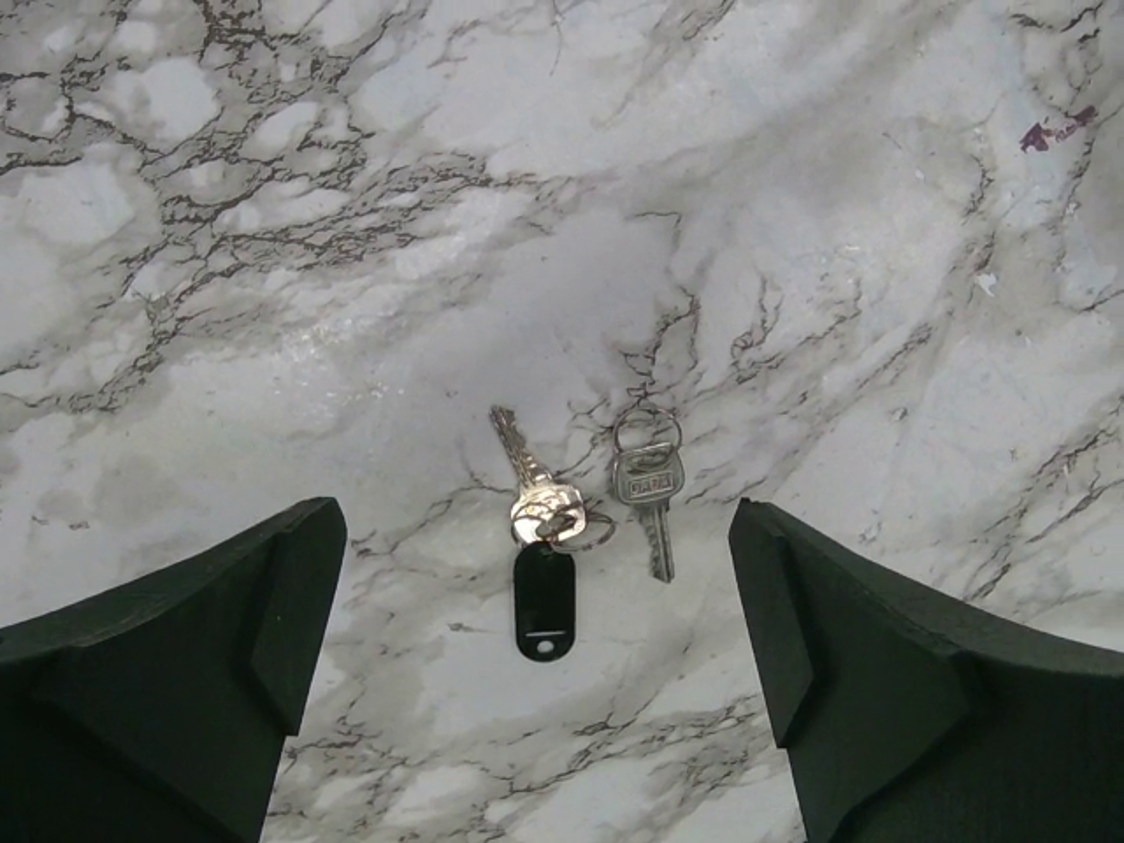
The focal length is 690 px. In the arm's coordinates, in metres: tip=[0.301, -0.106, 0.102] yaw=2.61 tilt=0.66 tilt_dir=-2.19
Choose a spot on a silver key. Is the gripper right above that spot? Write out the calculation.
Silver key: at (548, 510)
Going straight down, the gripper lands at: (531, 431)
Gap right in the picture ≈ 0.005 m
Gap up in the picture ≈ -0.028 m
Picture right, in the arm's axes = (cos(yaw), sin(yaw)) = (cos(2.61), sin(2.61)) = (-0.862, 0.507)
Picture up, in the arm's axes = (-sin(yaw), cos(yaw)) = (-0.507, -0.862)
Move = gap right × picture right + gap up × picture up = 0.005 × (-0.862, 0.507) + (-0.028) × (-0.507, -0.862) = (0.010, 0.027) m
Goal = tip + move = (0.301, -0.106) + (0.010, 0.027) = (0.311, -0.079) m
Length of the move = √(0.010² + 0.027²) = 0.029 m
Lined up (within 0.02 m)? 0.029 ≥ 0.02, so no
